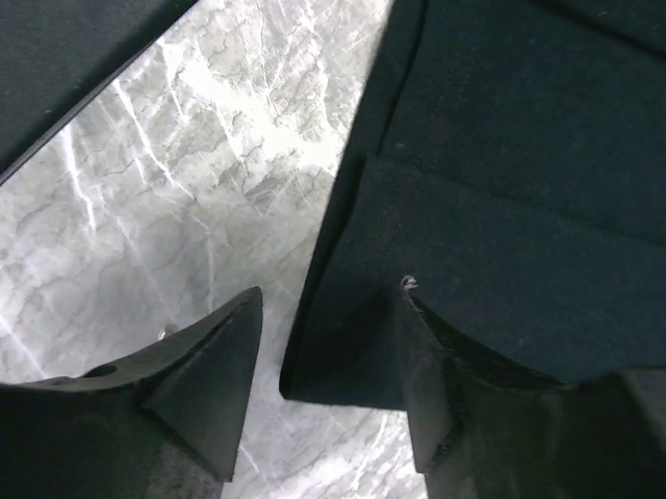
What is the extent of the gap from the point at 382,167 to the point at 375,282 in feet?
0.147

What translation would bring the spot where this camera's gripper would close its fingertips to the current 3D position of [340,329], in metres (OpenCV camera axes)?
(0.005, 0.014, 0.012)

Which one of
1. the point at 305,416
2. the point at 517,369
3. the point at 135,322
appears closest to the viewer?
the point at 517,369

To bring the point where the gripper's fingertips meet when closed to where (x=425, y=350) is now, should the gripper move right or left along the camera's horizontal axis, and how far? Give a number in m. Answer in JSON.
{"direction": "right", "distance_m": 0.025}

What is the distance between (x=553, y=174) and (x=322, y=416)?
0.139m

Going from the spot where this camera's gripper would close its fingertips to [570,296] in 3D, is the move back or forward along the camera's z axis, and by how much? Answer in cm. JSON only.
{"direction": "forward", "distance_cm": 3.0}

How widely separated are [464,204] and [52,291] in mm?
149

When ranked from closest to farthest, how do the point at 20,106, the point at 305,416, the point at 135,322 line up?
the point at 20,106 < the point at 135,322 < the point at 305,416

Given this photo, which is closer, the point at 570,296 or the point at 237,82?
the point at 237,82

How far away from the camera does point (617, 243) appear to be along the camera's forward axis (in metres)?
0.174

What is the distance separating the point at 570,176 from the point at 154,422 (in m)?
0.163

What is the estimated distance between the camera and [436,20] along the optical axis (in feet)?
0.426

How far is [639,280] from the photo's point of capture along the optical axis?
0.184 m

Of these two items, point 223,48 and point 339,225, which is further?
point 339,225

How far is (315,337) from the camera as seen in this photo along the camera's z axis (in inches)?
6.25

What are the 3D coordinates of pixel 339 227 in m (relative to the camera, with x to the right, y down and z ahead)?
(-0.001, -0.007, 0.149)

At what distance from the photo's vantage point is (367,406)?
180 mm

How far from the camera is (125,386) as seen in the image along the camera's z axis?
0.207 feet

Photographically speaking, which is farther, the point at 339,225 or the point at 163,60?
the point at 339,225

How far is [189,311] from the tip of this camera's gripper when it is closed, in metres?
0.051

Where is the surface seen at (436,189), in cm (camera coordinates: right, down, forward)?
(3.4, -2.1, 14.8)

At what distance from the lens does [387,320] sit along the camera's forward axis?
6.53 inches

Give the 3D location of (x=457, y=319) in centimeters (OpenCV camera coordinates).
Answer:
(4.9, 3.0, 17.2)

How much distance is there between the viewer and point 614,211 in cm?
17.0

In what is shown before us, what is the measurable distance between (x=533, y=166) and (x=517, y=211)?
18 millimetres

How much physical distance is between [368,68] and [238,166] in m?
0.054

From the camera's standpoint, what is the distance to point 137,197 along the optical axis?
133 mm
